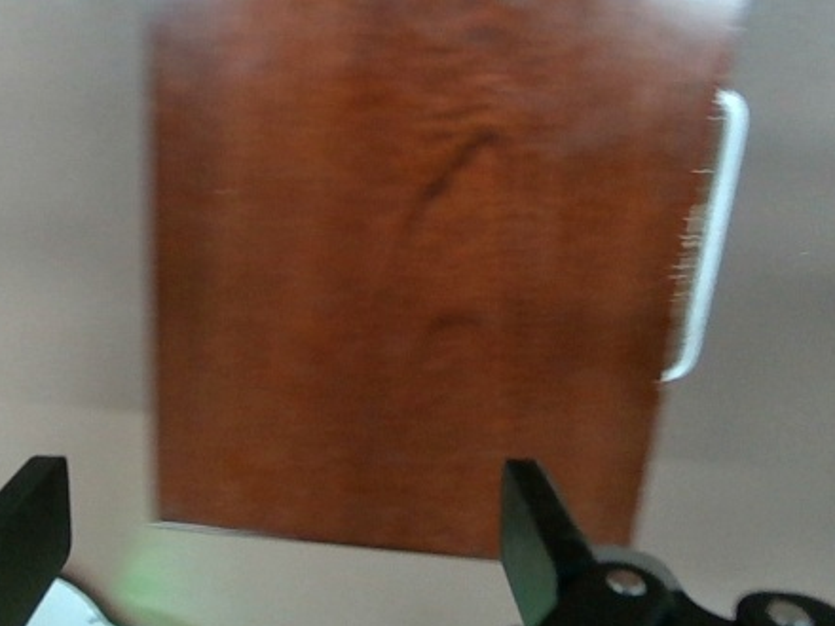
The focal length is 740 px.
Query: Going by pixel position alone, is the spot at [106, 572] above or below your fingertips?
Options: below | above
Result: below
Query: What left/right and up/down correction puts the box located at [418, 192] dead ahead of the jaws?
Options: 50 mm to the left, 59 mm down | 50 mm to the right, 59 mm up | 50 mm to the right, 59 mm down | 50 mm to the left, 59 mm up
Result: 50 mm to the right, 59 mm up
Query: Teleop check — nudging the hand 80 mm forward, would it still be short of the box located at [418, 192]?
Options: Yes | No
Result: Yes
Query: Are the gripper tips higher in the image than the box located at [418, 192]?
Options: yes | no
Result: no
